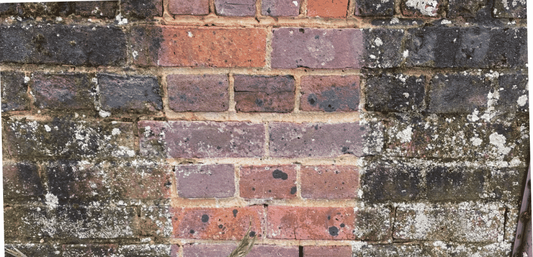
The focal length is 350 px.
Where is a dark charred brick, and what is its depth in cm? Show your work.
Position in the image: (129, 93)
Edge pixels: (100, 89), (160, 97)
Apparent size = √((160 - 100)² + (97 - 89)²) = 61 px
Real size ≈ 10.4 cm
Depth = focal length · real size / apparent size = 350 · 10.4 / 61 = 59.7 cm
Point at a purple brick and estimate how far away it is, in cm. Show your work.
Position in the image: (201, 138)
Edge pixels: (139, 137), (264, 140)
Apparent size = √((264 - 139)² + (140 - 137)²) = 125 px
Real size ≈ 21.8 cm
Depth = focal length · real size / apparent size = 350 · 21.8 / 125 = 61.0 cm
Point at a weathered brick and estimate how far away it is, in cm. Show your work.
Position in the image: (199, 47)
Edge pixels: (133, 45), (265, 48)
Apparent size = √((265 - 133)² + (48 - 45)²) = 132 px
Real size ≈ 21.9 cm
Depth = focal length · real size / apparent size = 350 · 21.9 / 132 = 58.1 cm
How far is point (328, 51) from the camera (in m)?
0.573
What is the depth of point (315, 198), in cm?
63.5
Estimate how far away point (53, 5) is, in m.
0.560
